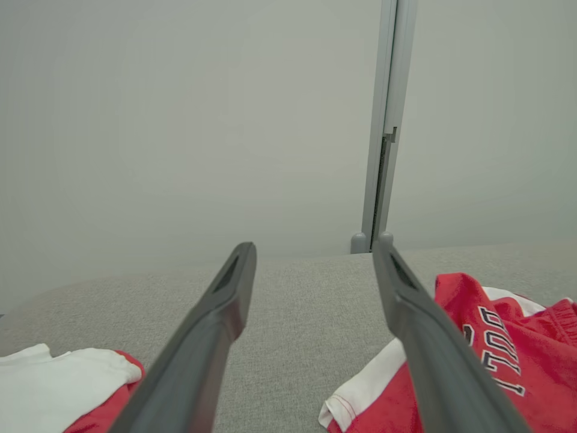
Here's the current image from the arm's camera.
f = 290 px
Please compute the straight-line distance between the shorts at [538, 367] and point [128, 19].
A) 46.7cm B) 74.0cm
B
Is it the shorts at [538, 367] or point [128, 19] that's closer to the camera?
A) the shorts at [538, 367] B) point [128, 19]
A
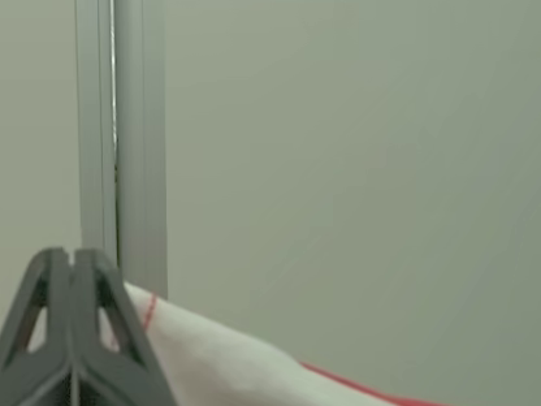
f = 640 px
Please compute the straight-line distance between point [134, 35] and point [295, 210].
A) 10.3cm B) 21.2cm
B
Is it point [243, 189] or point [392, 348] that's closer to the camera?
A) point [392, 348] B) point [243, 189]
B
